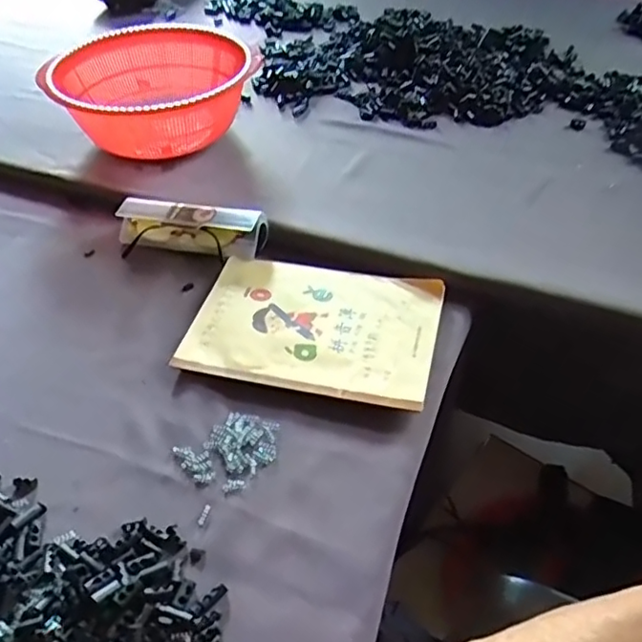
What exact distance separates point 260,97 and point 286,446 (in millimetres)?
576

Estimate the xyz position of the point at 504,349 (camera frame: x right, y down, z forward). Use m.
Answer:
(0.192, 0.030, 0.631)

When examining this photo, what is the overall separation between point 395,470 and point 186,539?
15.1 cm

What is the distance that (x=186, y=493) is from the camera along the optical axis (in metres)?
0.43

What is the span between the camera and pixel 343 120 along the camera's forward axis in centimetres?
79.2

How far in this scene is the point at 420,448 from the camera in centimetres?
44.2

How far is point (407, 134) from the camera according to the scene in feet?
2.51

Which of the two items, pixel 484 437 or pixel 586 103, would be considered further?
pixel 484 437

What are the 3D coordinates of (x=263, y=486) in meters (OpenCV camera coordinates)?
(-0.041, 0.119, 0.430)

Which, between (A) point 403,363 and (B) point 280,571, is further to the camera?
(A) point 403,363

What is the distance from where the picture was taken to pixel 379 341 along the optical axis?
511 millimetres

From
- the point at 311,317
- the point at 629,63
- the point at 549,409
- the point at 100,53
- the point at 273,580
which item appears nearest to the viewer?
the point at 273,580

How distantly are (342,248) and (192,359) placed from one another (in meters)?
0.19

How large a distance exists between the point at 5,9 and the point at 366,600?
4.181ft

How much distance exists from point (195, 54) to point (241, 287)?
0.41 meters

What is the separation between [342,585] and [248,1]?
108.1 centimetres

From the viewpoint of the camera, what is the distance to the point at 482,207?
0.71m

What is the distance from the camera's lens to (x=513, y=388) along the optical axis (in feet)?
2.25

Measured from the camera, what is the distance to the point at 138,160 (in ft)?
2.36

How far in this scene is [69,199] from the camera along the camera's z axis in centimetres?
69.6

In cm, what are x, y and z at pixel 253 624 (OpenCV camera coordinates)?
(-4.1, 18.4, 36.2)

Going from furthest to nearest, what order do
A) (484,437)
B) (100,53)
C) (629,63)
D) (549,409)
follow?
1. (629,63)
2. (484,437)
3. (100,53)
4. (549,409)

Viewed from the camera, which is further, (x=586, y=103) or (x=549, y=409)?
(x=586, y=103)
